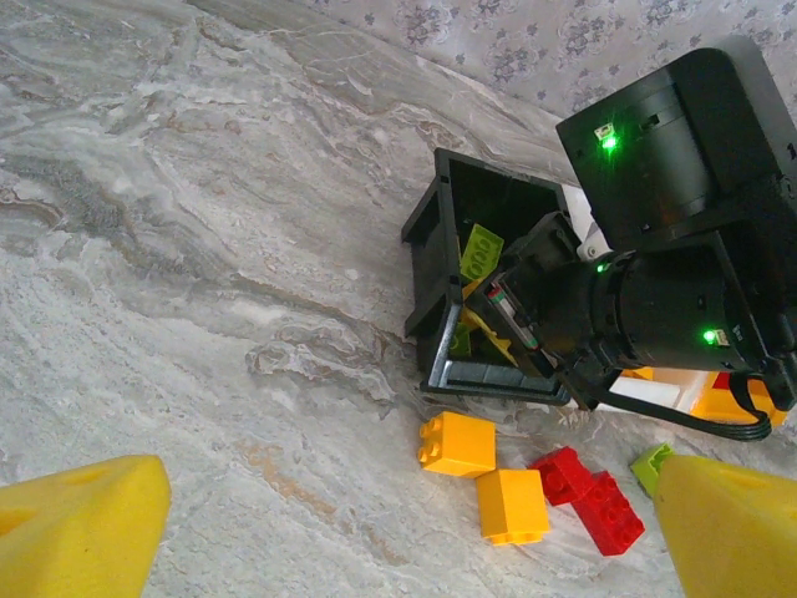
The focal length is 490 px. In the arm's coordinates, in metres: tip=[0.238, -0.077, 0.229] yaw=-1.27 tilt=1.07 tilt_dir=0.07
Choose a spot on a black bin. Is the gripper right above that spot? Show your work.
Black bin: pixel (468, 193)
Where the gripper would land: (256, 570)
Offset right in the image ≈ 0.122 m
Offset up in the image ≈ 0.277 m
Image right, in the arm's axes = (cos(yaw), sin(yaw)) = (cos(-1.27), sin(-1.27)) = (0.296, -0.955)
Image up, in the arm's axes = (-sin(yaw), cos(yaw)) = (0.955, 0.296)
Move = offset right · image right + offset up · image up = 0.122 · (0.296, -0.955) + 0.277 · (0.955, 0.296) = (0.301, -0.035) m
Goal = tip + move = (0.238, -0.077) + (0.301, -0.035) = (0.539, -0.112) m
Length of the move = √(0.301² + (-0.035)²) = 0.303 m
Lined up (within 0.02 m)? 0.303 ≥ 0.02, so no
